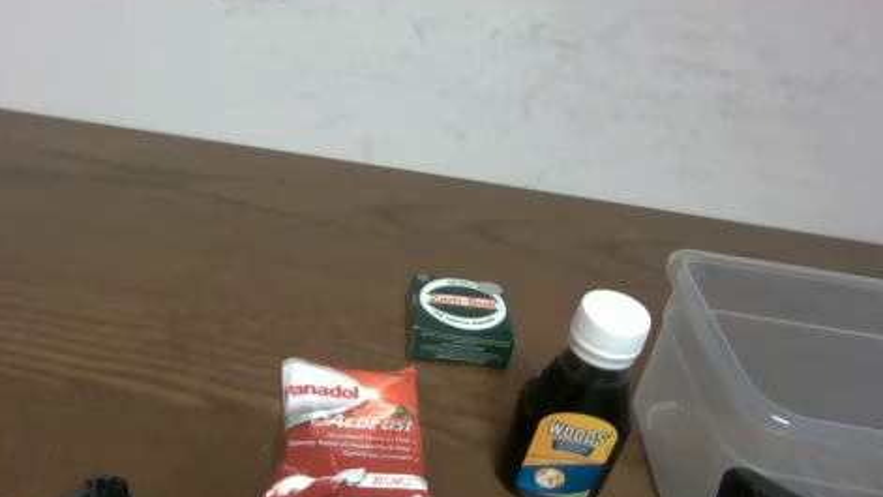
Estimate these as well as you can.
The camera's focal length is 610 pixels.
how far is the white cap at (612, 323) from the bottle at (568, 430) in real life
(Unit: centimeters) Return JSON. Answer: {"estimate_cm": 5.6}
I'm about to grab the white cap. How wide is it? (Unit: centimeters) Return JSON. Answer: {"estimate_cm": 2.8}
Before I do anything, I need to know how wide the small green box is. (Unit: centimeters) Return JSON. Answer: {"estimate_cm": 6.4}
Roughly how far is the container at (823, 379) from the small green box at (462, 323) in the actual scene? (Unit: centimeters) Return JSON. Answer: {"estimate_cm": 22.0}
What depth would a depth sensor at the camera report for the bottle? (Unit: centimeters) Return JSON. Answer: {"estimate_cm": 26.6}
